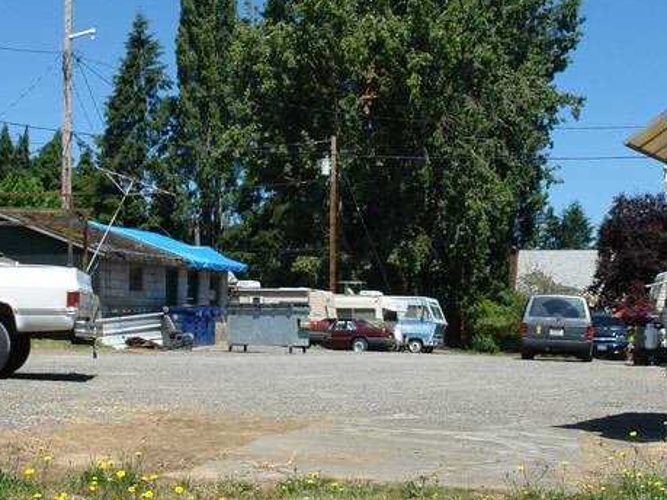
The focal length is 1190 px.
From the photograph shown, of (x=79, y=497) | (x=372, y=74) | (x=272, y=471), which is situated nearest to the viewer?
(x=79, y=497)

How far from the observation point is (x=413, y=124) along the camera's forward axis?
42661 millimetres

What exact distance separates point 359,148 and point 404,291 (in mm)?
5441

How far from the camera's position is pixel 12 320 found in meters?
16.1

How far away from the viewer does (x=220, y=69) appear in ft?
182

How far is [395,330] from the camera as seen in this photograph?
35805 mm

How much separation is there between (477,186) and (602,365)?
13.6m

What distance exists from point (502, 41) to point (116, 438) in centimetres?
3733

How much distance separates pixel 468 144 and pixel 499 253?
6.41m

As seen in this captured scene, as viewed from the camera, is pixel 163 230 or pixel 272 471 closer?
pixel 272 471

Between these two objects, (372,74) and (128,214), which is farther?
(128,214)

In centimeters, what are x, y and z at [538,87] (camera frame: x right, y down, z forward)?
(788, -624, 4543)

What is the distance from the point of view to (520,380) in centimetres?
2120

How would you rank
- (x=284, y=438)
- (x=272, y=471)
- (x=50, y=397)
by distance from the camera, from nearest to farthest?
(x=272, y=471)
(x=284, y=438)
(x=50, y=397)

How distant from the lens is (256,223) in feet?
162

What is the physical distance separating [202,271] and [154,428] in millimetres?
31495

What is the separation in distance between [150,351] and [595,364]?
11.4 metres

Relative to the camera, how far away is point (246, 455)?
32.5 ft

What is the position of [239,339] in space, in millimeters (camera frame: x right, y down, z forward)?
(-2551, 2394, 32251)

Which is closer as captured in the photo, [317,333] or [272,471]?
[272,471]

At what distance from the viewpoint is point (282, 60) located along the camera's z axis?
41670 mm

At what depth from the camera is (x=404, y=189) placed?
43017 mm

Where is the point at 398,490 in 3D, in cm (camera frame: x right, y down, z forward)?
(45, 165, 831)
